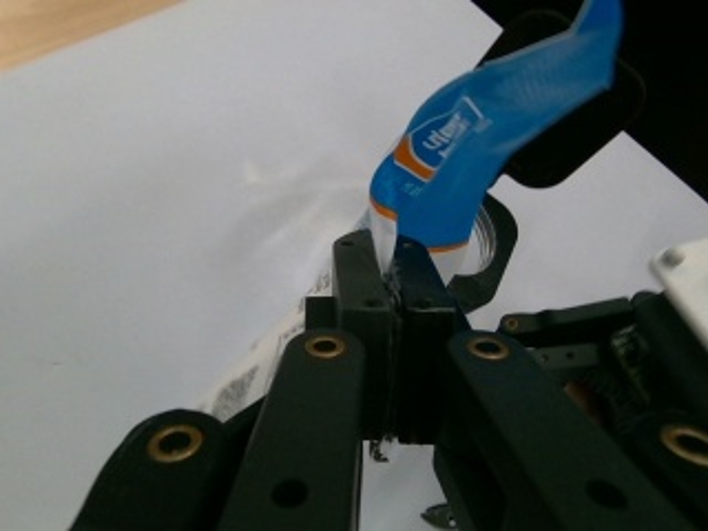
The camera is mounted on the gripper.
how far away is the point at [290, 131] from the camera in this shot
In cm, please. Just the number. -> 34.5
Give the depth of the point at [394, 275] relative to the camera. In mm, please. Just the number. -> 98
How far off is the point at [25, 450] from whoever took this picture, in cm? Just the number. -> 20.1
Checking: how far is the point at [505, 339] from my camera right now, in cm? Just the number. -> 7.9
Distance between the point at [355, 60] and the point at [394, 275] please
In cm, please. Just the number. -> 35.8
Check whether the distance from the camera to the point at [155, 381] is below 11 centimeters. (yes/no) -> no
